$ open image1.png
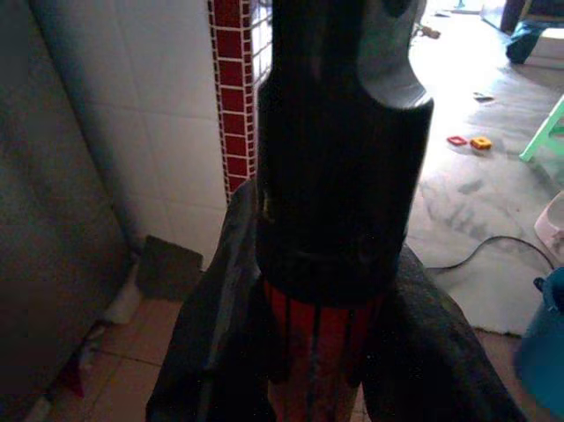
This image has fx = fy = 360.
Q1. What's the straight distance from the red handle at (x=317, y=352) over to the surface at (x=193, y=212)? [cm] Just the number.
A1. 86.9

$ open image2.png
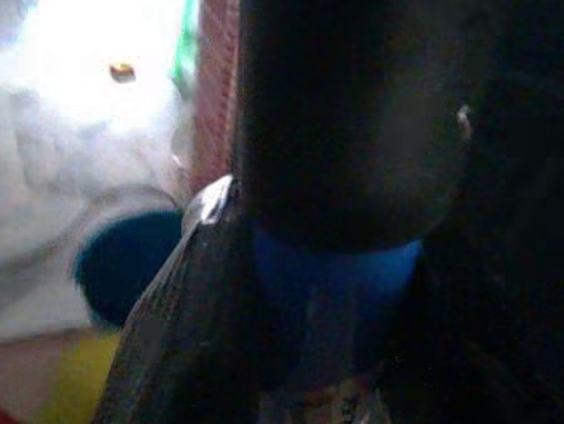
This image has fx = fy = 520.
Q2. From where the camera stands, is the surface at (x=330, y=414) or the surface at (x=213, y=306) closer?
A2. surface at (x=213, y=306)

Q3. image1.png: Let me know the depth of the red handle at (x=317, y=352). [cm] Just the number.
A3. 6.3

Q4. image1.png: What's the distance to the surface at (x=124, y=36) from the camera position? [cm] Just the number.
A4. 68.6

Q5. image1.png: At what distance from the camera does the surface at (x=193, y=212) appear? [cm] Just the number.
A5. 90.0

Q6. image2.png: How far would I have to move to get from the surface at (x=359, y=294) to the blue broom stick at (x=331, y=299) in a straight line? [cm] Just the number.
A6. 0.3

